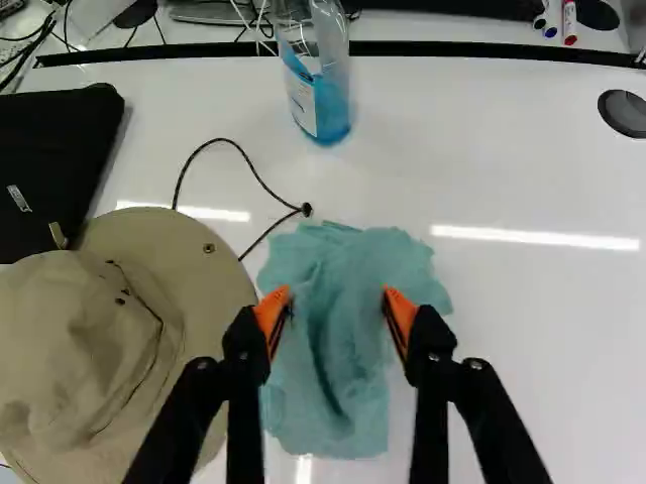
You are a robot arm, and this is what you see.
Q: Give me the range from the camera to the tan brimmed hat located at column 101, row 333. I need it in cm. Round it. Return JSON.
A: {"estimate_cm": 19}
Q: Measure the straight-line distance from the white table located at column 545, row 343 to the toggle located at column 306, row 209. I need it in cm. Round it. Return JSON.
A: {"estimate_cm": 30}
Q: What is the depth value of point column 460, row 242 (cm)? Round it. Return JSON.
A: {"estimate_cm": 28}
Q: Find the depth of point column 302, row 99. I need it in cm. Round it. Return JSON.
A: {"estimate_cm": 27}
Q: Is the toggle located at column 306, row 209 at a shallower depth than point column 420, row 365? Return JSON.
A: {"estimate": false}
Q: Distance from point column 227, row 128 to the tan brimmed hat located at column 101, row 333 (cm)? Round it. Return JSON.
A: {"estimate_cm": 28}
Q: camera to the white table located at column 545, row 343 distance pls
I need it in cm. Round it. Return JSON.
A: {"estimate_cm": 25}
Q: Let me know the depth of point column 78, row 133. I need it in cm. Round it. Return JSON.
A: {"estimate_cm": 29}
